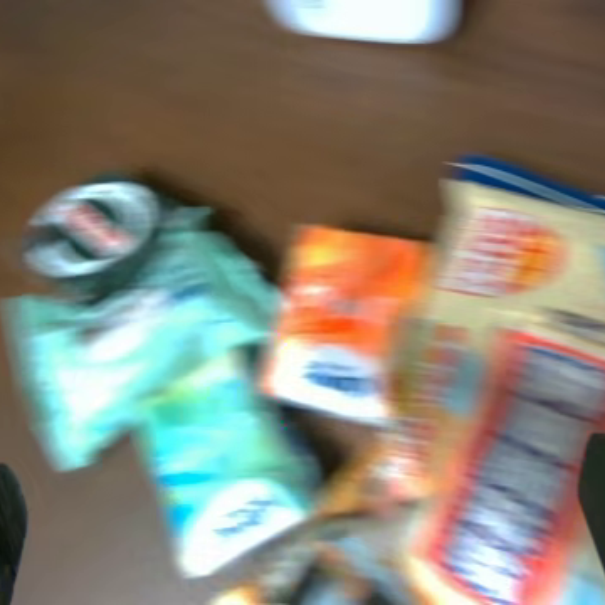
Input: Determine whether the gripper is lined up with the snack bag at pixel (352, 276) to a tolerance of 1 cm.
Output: No
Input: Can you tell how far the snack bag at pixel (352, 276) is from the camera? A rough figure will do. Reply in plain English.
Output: The snack bag at pixel (352, 276) sits about 22 cm away.
